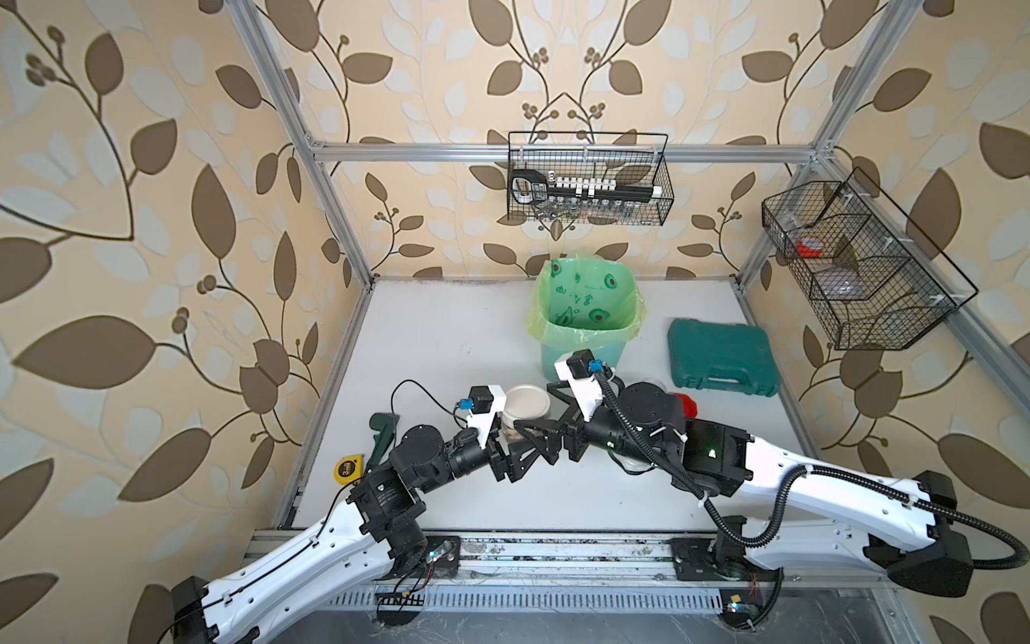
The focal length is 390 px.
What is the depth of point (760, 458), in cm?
46.0
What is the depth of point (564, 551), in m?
0.762
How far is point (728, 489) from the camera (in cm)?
45.8
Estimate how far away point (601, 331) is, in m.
0.777
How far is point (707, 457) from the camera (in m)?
0.470
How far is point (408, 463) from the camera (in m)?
0.506
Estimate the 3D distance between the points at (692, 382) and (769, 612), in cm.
44.7
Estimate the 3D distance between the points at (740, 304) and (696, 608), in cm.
80.8
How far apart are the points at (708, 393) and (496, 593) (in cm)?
64.6
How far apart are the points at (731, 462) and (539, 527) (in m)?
0.461
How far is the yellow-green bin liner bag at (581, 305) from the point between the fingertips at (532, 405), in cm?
44.1
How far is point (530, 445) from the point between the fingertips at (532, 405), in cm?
6.0
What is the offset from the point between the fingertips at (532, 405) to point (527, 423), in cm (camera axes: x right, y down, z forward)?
-0.7, 1.2, -6.1
